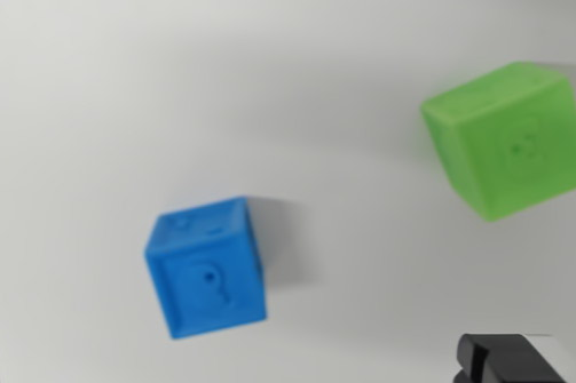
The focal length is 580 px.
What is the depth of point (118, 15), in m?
0.31
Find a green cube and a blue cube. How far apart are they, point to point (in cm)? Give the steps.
Green cube: pixel (507, 134), depth ≈ 27.2 cm
Blue cube: pixel (202, 255), depth ≈ 29.7 cm
Gap in the image plane ≈ 15.6 cm
Depth gap = 29.7 - 27.2 = 2.5 cm
Distance = √(gap in the image plane² + depth gap²) = √(15.6² + 2.5²) = 15.8 cm
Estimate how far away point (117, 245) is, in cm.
34.9
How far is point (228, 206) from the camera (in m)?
0.33
